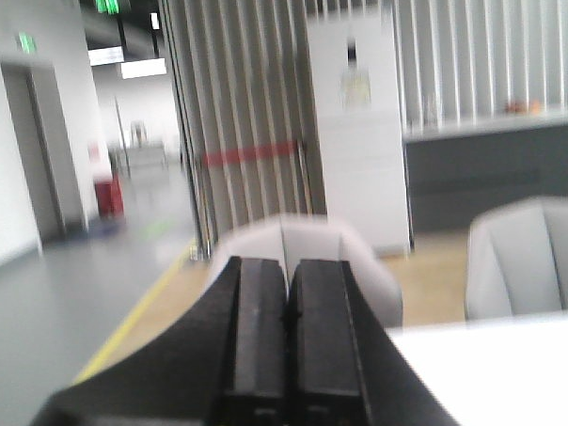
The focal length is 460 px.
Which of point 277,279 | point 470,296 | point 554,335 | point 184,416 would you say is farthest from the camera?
point 470,296

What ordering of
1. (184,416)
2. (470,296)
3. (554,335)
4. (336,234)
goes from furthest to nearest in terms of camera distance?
(336,234) > (470,296) > (554,335) > (184,416)

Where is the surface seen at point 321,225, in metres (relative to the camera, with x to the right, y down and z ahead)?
(0.097, 0.032, 1.207)

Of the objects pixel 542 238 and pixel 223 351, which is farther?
pixel 542 238

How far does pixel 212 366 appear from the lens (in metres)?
0.074

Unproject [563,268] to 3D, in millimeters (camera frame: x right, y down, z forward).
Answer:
(632, 124, 1050)

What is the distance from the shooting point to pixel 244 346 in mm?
86

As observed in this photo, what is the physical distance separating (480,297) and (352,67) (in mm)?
2272

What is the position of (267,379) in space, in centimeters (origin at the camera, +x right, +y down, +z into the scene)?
(-0.3, 2.8, 8.0)

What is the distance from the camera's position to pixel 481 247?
104.5 centimetres

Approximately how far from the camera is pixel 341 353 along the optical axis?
0.082 m

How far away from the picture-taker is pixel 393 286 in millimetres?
1087

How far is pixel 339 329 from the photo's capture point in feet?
0.289

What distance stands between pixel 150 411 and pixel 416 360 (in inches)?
31.89

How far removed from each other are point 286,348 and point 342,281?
0.076ft

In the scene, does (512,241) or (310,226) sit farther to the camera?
(310,226)

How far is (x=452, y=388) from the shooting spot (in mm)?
720

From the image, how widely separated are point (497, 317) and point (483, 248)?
0.149m

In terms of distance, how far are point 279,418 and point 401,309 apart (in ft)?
3.410

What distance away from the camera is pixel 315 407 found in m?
0.073

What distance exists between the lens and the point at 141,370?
2.86 inches

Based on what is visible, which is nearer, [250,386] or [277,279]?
[250,386]

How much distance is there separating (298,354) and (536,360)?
0.819 meters
